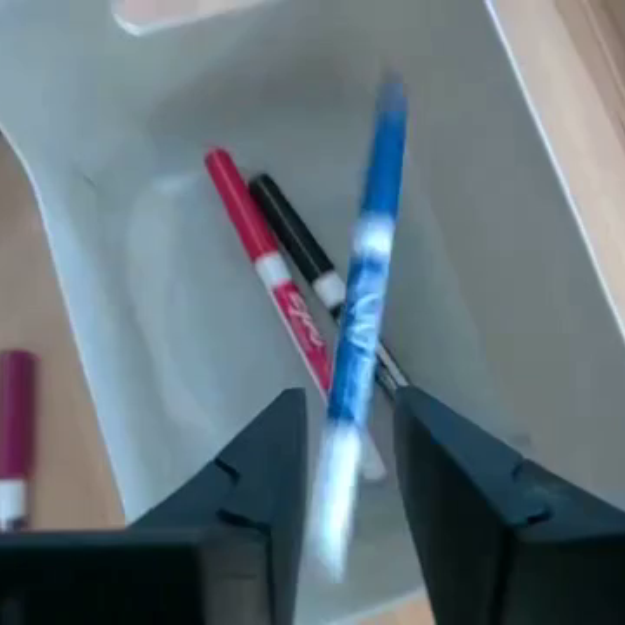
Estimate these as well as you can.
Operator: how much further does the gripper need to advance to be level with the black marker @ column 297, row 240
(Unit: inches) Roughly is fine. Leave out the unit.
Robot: 4
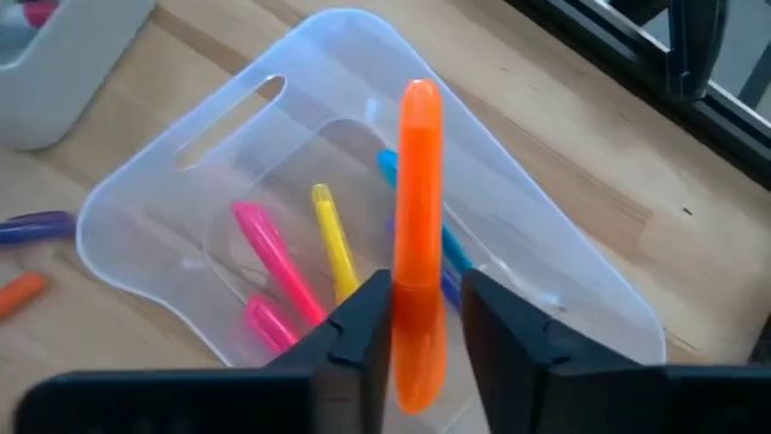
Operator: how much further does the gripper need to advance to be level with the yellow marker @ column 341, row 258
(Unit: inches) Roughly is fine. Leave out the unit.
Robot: 4
